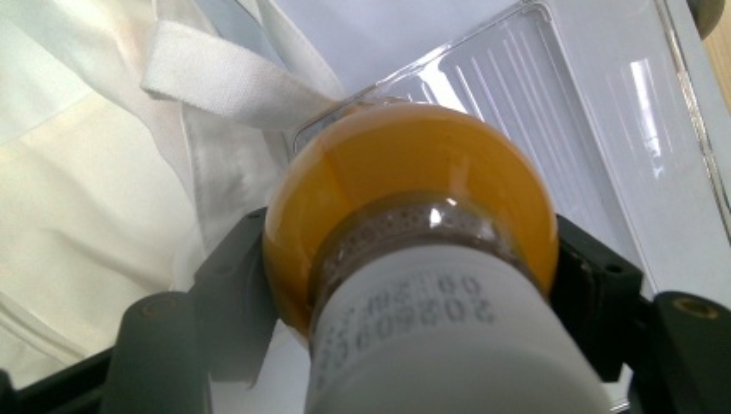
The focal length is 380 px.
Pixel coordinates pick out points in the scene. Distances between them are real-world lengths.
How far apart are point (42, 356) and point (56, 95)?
15.3 centimetres

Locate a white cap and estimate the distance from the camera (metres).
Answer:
(445, 344), 0.045 metres

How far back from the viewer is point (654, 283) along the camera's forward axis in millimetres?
258

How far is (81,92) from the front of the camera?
0.752 feet

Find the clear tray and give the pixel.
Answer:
(559, 111)

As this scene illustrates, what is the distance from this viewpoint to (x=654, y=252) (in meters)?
0.252

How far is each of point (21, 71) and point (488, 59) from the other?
0.928 ft

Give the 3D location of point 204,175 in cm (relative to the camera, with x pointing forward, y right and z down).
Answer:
(15.7, -6.7, -1.3)

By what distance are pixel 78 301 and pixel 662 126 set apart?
1.186 ft

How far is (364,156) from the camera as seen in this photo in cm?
7.3

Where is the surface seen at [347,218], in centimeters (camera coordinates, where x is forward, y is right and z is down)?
(7.1, -0.3, 0.2)

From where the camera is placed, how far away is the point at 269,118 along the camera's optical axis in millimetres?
136

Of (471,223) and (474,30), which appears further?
(474,30)

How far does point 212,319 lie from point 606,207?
0.256 metres

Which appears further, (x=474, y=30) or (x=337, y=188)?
(x=474, y=30)

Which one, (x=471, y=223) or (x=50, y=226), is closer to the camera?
(x=471, y=223)

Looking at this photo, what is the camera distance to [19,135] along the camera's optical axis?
0.774 ft

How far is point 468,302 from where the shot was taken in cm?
5.0

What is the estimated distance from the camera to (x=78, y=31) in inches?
6.26
